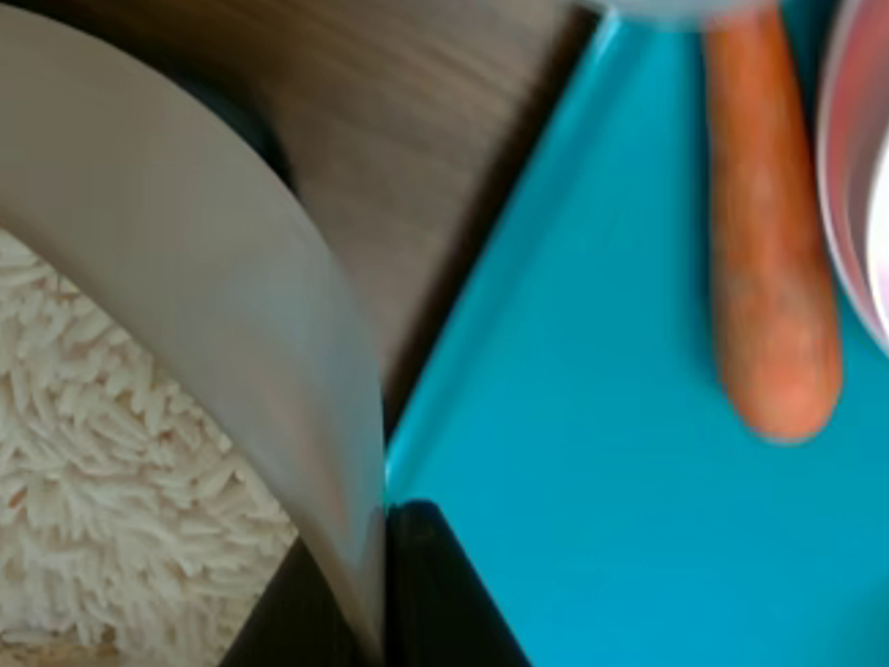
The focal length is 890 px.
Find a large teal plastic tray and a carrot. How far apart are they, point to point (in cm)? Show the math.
Large teal plastic tray: pixel (726, 572), depth ≈ 26.7 cm
Carrot: pixel (775, 315), depth ≈ 20.0 cm
Gap across the image ≈ 8.6 cm
Depth gap = 26.7 - 20.0 = 6.7 cm
Total distance = sqrt(gap across the image^2 + depth gap^2) = sqrt(8.6^2 + 6.7^2) = 10.9 cm
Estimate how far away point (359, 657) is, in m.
0.069
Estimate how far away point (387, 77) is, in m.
0.209
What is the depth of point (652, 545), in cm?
26.3
